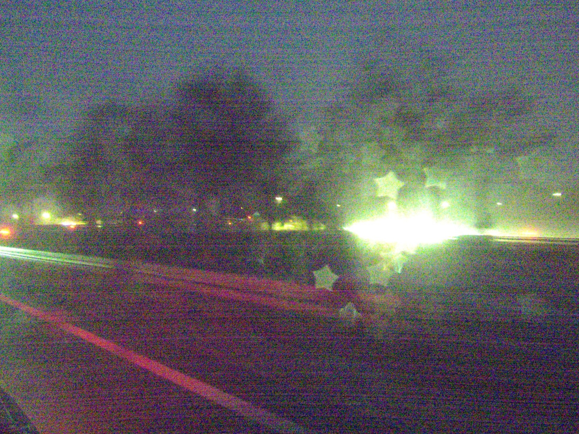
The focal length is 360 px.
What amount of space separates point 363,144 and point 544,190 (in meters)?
14.1

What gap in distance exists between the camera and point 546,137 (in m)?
27.5

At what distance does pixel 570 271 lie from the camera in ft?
34.2

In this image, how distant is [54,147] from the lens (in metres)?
20.7

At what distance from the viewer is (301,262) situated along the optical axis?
13750mm

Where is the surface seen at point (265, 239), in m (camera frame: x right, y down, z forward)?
(-2.26, 2.02, 33.33)

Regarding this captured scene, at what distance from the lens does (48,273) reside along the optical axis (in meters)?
10.6

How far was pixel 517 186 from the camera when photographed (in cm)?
2713

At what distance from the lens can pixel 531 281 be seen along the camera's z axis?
29.5ft

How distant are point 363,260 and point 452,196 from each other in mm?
27077

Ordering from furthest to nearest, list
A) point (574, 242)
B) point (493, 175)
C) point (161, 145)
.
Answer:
point (574, 242) > point (493, 175) > point (161, 145)

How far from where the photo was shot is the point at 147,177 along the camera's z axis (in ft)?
50.3

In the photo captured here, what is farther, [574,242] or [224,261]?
[574,242]

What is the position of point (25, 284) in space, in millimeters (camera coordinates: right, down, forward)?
(-6519, 1617, 8825)

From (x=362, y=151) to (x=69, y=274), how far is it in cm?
2909

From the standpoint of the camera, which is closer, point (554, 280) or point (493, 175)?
point (554, 280)

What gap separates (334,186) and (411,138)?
286 inches

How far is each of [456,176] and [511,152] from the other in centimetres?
615

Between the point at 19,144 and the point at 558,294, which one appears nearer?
the point at 558,294

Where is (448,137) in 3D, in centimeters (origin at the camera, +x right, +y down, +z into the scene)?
(1055, -511, 2406)

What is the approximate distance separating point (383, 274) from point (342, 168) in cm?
2054

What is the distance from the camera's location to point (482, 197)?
31.9 m

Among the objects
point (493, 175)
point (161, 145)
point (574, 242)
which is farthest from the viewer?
point (574, 242)
